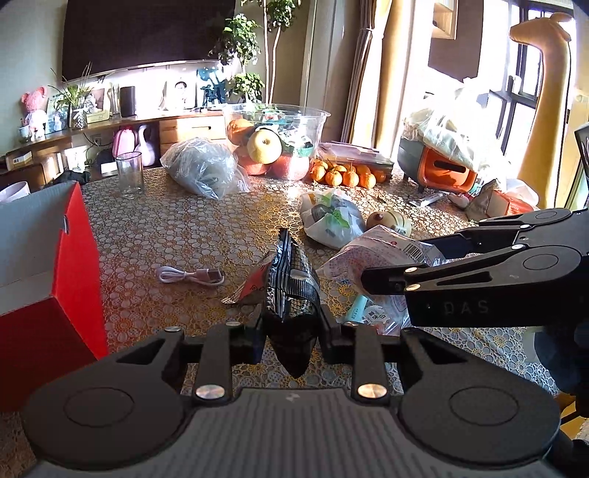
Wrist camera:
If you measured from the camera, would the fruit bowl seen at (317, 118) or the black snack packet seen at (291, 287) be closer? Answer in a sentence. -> Measured from the camera, the closer of the fruit bowl seen at (317, 118) and the black snack packet seen at (291, 287) is the black snack packet.
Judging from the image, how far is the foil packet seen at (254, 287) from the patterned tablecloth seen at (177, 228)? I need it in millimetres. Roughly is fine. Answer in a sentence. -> The straight-line distance between the foil packet seen at (254, 287) and the patterned tablecloth seen at (177, 228) is 188 mm.
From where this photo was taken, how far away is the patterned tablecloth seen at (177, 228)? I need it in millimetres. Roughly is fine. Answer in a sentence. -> The patterned tablecloth seen at (177, 228) lies at roughly 378 mm from the camera.
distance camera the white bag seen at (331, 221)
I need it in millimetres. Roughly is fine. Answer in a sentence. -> Relative to the camera, the white bag seen at (331, 221) sits at a depth of 353 mm.
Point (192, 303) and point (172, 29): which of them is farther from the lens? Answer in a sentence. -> Of the two, point (192, 303) and point (172, 29), the farther is point (172, 29).
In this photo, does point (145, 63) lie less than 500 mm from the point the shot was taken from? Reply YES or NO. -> NO
